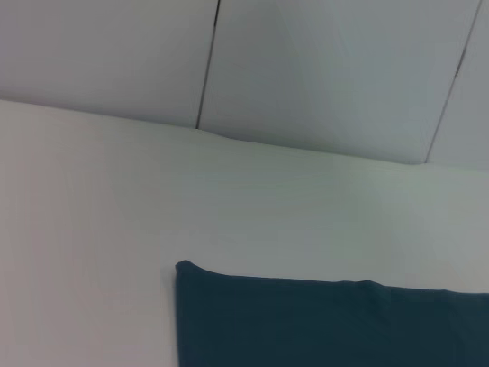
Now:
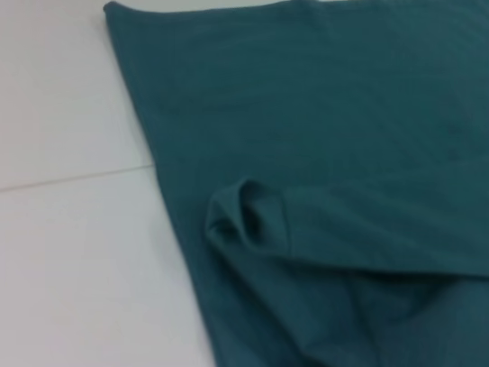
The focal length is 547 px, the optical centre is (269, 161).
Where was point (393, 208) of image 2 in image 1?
out of view
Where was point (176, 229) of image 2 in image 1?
out of view
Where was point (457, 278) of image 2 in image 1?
out of view
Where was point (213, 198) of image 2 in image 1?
out of view
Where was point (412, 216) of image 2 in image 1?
out of view
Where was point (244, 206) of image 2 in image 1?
out of view
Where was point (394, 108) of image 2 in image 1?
out of view
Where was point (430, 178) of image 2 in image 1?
out of view
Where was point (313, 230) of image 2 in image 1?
out of view
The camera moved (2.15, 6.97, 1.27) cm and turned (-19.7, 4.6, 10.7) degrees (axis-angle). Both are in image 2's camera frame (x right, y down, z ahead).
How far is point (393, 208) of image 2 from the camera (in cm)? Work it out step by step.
Same point in image 1: out of view, so can't triangulate
Estimated depth ≈ 31.5 cm
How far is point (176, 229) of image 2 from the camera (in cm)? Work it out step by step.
Same point in image 1: out of view, so can't triangulate
Estimated depth ≈ 29.0 cm
